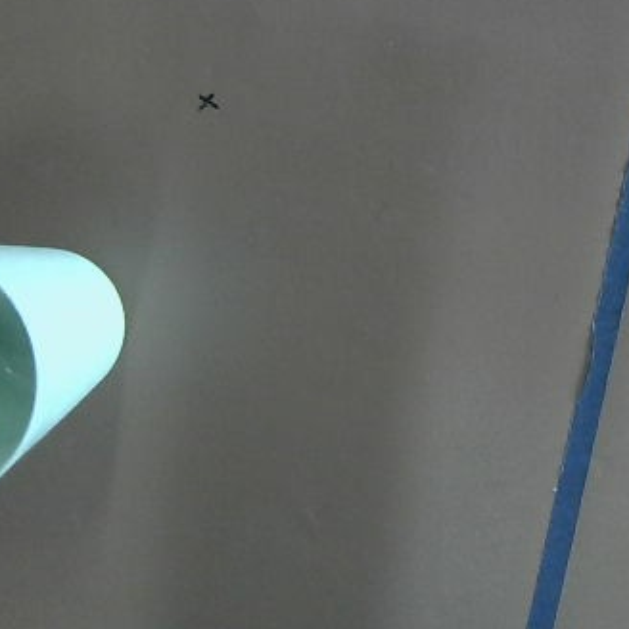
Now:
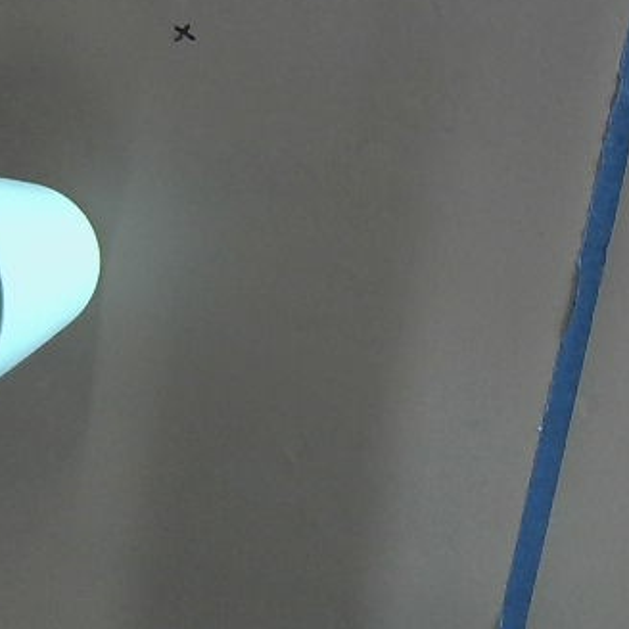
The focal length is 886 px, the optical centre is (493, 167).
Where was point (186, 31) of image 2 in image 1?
[210, 100]
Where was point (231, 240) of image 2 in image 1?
[253, 304]
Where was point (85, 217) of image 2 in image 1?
[110, 282]
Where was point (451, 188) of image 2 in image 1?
[468, 253]
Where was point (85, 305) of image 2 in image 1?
[110, 369]
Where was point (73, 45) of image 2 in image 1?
[100, 113]
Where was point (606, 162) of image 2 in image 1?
[621, 227]
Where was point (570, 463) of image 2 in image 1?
[585, 523]
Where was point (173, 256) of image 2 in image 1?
[196, 319]
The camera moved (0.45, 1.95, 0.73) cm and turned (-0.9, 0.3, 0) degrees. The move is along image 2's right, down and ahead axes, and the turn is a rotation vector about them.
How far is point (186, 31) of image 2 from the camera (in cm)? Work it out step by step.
Match in image 1: (210, 100)
Lens distortion: small
Corrected for the turn = (210, 100) rotated by (0.9, -0.3, 0) degrees = (205, 86)
Disparity in y = 86 - 31 = 55 px
Pixels from centre = 86 - 167 = -81 px
Depth = (focal length · move down - pixels from centre · move ahead) / disparity = (886 · 1.95 - (-81) · 0.73) / 55 = (1727.7 - (-59.13)) / 55 = 1786.83 / 55 = 32.5 cm
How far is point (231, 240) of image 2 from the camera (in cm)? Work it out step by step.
Match in image 1: (253, 304)
Lens distortion: small
Corrected for the turn = (253, 304) rotated by (0.9, -0.3, 0) degrees = (249, 290)
Disparity in y = 290 - 240 = 50 px
Pixels from centre = 290 - 167 = 123 px
Depth = (focal length · move down - pixels from centre · move ahead) / disparity = (886 · 1.95 - 123 · 0.73) / 50 = (1727.7 - 89.79) / 50 = 1637.91 / 50 = 32.8 cm
